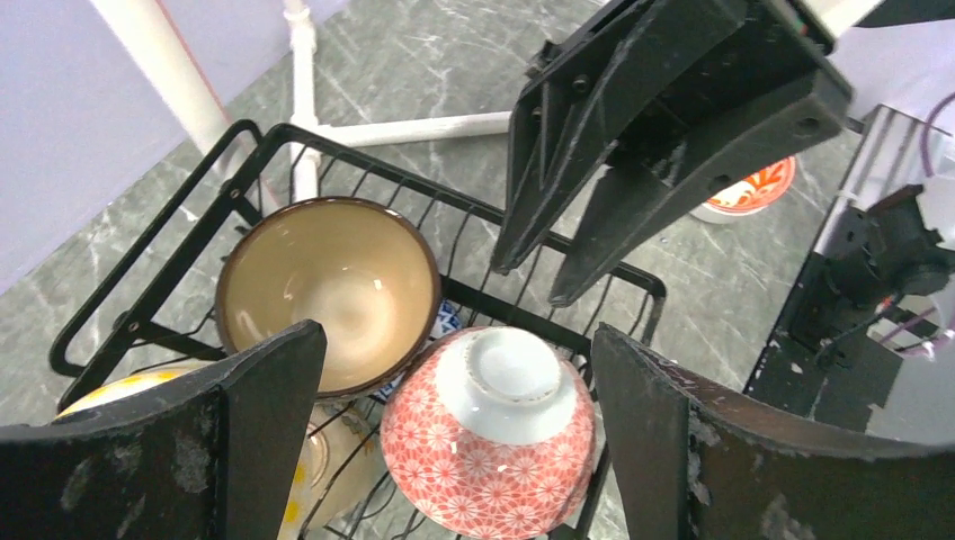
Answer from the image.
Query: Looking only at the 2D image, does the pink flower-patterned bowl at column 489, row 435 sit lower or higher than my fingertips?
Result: Lower
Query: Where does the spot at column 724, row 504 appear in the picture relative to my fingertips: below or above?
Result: Below
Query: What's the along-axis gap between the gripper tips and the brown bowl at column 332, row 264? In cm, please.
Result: 10.3 centimetres
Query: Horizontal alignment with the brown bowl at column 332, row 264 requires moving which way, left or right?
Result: Left
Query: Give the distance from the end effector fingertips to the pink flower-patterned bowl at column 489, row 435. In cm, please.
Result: 8.4 centimetres
